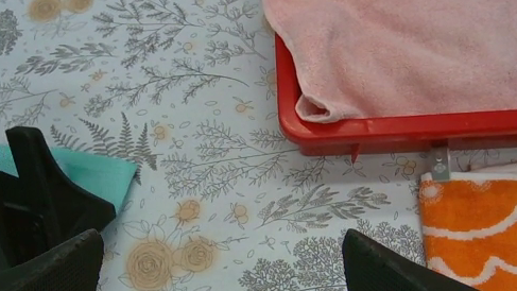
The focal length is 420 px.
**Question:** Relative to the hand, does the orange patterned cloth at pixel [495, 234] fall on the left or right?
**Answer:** Right, as far as I can tell.

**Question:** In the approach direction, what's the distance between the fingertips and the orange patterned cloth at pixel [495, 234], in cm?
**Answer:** Something like 8.7 cm.

